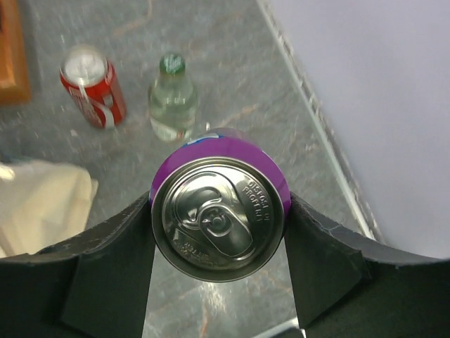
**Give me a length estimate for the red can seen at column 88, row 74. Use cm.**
11.7

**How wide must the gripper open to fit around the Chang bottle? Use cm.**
5.9

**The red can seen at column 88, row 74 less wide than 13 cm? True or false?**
true

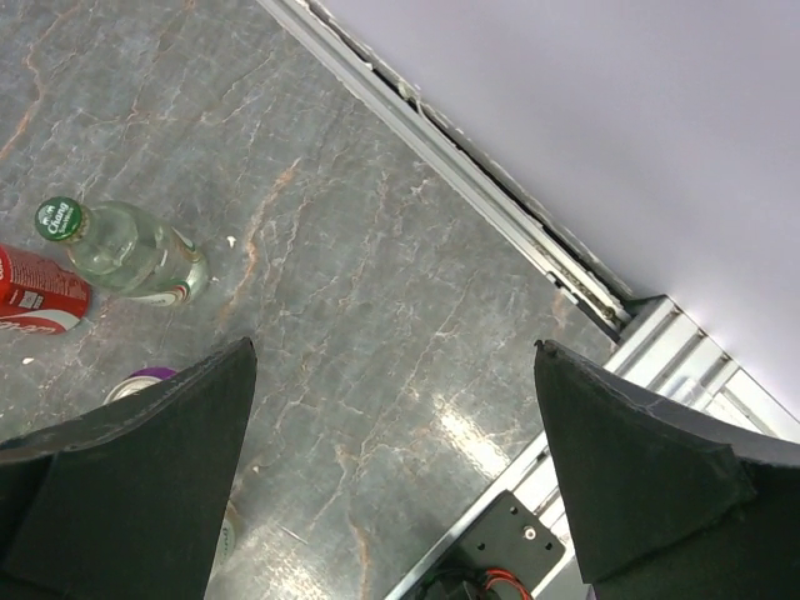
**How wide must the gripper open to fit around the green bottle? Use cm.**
6.1

